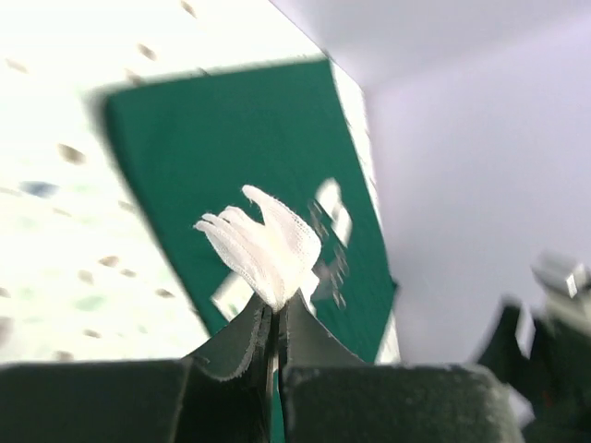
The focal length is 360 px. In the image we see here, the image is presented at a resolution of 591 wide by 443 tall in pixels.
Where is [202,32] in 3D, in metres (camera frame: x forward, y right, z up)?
(0.449, -0.124, 0.241)

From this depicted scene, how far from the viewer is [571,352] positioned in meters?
0.320

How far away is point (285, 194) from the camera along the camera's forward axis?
54.8 cm

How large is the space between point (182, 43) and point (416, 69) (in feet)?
2.206

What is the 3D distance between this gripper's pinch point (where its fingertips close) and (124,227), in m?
0.224

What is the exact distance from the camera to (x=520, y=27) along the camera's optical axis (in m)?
0.756

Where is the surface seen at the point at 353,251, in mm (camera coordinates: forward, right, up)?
(733, 105, -55)

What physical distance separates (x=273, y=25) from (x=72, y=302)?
537 mm

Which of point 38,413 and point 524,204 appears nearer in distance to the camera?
point 38,413

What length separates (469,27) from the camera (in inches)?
29.25

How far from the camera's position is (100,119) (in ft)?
1.024

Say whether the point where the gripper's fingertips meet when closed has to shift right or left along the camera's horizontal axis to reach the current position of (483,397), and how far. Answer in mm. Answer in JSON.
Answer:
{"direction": "right", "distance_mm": 24}

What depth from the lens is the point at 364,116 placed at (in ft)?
3.123

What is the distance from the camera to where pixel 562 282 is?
0.325 metres

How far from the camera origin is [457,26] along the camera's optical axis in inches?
28.98

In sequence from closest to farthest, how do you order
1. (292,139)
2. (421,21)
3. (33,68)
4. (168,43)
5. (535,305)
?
(33,68) → (168,43) → (292,139) → (421,21) → (535,305)

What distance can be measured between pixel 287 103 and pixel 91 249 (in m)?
0.409

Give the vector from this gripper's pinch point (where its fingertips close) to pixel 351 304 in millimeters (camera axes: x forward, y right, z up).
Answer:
(534, 103, -126)

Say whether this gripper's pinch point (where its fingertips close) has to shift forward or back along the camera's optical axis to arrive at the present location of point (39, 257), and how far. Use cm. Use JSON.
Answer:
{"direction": "forward", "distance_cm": 10.7}

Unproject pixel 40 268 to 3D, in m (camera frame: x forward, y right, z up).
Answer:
(0.255, -0.187, -0.031)

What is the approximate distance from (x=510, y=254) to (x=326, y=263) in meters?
0.461

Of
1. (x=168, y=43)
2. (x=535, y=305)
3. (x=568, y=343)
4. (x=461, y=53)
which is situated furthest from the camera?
(x=461, y=53)

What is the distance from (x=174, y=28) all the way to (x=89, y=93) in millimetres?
155

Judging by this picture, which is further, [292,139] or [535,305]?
[535,305]

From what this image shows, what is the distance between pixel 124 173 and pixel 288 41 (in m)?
0.451

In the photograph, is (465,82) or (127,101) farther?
(465,82)

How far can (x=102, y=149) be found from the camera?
0.309 m
